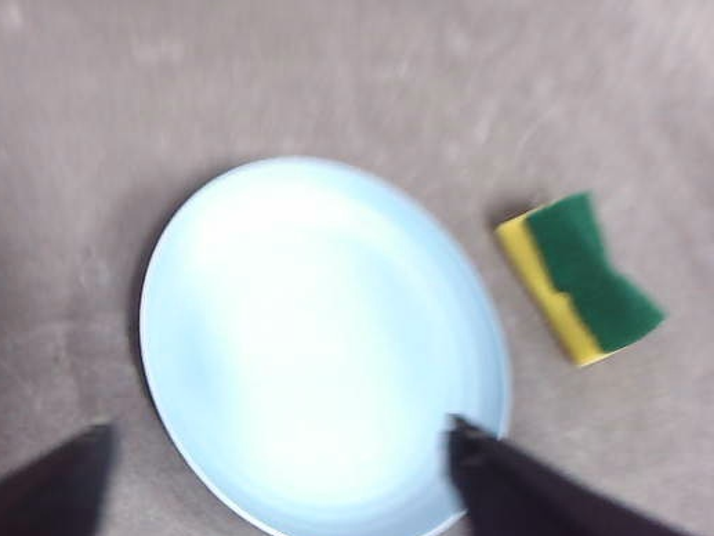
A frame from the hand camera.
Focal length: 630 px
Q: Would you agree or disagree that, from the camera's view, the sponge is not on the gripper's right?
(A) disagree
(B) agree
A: (A)
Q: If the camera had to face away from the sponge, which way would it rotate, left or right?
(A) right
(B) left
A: (B)
